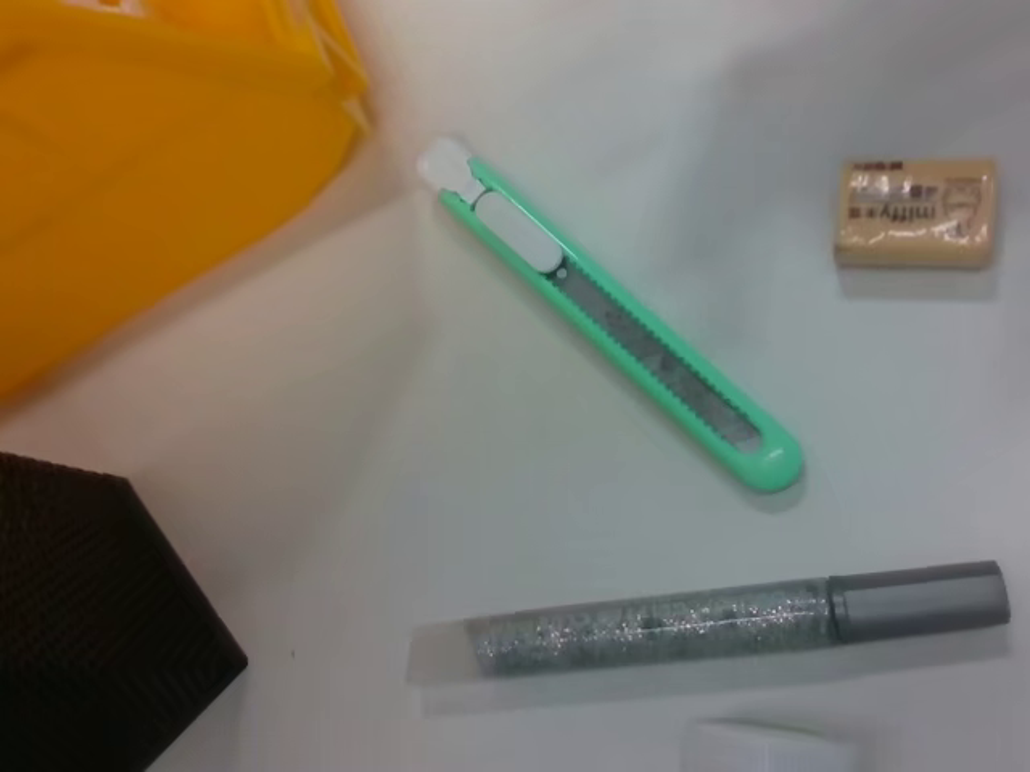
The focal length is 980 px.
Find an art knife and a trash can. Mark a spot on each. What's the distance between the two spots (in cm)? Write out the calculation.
Art knife: pixel (618, 354), depth: about 23.6 cm
Trash can: pixel (147, 147), depth: about 23.5 cm
Offset across the image: about 12.3 cm
Depth offset = 23.6 - 23.5 = 0.1 cm
Distance = sqrt(offset across the image^2 + depth offset^2) = sqrt(12.3^2 + 0.1^2) = 12.3 cm
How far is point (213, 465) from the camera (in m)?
0.281
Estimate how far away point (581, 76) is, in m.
0.269
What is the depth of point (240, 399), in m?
0.283
